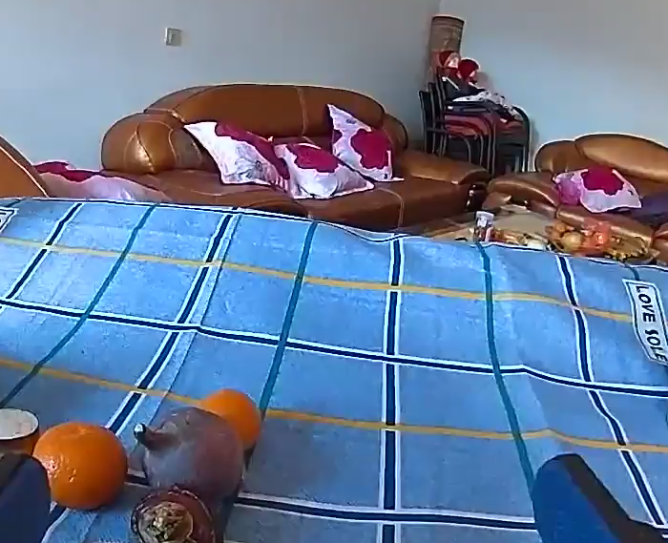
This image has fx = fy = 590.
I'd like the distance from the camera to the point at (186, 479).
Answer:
0.238 metres
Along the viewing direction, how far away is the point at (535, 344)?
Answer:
0.434 metres
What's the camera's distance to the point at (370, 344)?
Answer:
0.421 metres
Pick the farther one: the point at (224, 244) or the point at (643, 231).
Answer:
the point at (643, 231)
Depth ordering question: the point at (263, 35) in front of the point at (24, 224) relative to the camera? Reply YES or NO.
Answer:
NO
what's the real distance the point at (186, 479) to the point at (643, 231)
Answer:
3.065 metres
